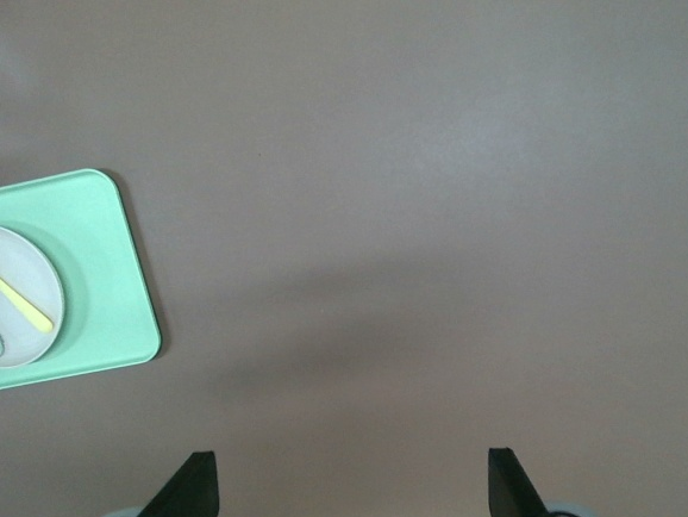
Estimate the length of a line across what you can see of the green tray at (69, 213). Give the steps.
Real span: about 26.9 cm
Opposite edges: (47, 178), (82, 373)
Span in the image = sqrt((82 - 47)^2 + (373 - 178)^2) = 198 px
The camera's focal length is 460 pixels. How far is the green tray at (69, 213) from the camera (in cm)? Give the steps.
Depth = focal length * real span / span in the image = 460 * 26.9 / 198 = 62.5 cm
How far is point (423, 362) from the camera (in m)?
0.621
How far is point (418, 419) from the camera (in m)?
0.636
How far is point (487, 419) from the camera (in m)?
0.631
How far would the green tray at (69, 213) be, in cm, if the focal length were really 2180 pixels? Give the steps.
Depth = focal length * real span / span in the image = 2180 * 26.9 / 198 = 296.2 cm
